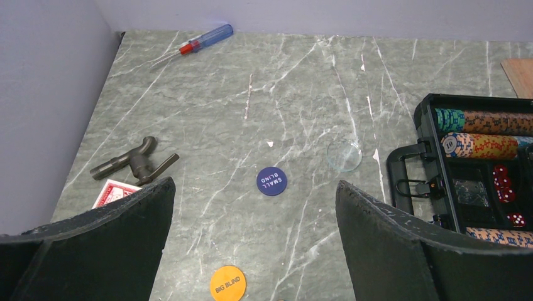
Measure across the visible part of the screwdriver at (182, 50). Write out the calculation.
True size ≈ 18.1 cm
Edges: (152, 64), (232, 28)
Size in the image = √((232 - 152)² + (64 - 28)²) = 88 px
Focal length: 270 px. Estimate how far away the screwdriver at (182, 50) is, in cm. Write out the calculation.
Depth = focal length × true size / size in the image = 270 × 18.1 / 88 = 55.5 cm
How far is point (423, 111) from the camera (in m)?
0.442
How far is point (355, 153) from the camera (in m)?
0.448
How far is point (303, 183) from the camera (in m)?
0.429
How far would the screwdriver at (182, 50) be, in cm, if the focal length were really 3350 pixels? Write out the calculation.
Depth = focal length × true size / size in the image = 3350 × 18.1 / 88 = 689.0 cm
